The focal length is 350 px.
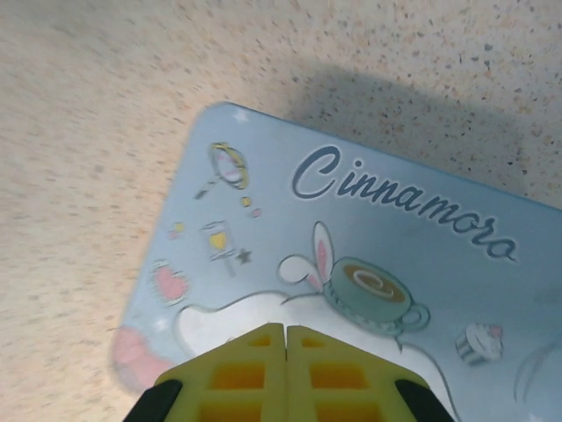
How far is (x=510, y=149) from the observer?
0.19 meters

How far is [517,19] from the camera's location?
0.19m

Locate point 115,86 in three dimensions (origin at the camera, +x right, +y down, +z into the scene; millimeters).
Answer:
(-118, -90, 241)

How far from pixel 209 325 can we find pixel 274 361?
2.93 inches

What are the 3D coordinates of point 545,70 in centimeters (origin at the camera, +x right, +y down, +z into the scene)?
(14.3, -7.8, 18.5)

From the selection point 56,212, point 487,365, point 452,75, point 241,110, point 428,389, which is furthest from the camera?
point 56,212

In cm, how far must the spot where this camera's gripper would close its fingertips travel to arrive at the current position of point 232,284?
4.9

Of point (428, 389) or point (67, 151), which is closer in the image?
point (428, 389)

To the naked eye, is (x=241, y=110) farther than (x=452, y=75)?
No

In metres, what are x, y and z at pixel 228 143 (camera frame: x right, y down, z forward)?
(-0.022, -0.029, 0.140)

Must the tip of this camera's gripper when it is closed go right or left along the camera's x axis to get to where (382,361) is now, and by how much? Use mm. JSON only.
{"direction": "right", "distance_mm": 19}

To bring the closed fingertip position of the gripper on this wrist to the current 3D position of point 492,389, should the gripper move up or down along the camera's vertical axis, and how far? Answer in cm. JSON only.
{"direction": "down", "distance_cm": 2.5}

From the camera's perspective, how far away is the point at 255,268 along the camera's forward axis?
13.5 cm

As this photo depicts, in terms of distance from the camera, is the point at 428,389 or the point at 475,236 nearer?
the point at 428,389

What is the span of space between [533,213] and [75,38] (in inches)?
11.86

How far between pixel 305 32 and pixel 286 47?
0.01 m

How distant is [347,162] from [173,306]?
0.09m

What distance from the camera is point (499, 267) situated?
117mm

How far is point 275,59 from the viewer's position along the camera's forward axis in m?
0.22

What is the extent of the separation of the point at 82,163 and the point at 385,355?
0.23m

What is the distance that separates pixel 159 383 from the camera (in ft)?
0.21

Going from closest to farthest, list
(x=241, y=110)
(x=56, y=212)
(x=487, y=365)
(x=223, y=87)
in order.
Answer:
1. (x=487, y=365)
2. (x=241, y=110)
3. (x=223, y=87)
4. (x=56, y=212)

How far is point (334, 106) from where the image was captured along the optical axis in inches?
8.18

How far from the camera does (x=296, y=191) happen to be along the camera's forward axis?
133 mm

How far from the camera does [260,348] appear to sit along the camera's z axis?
0.250 ft

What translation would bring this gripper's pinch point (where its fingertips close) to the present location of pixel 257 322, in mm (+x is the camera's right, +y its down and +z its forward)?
(-11, 7, 41)

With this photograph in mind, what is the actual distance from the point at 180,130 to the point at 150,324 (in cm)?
13.3
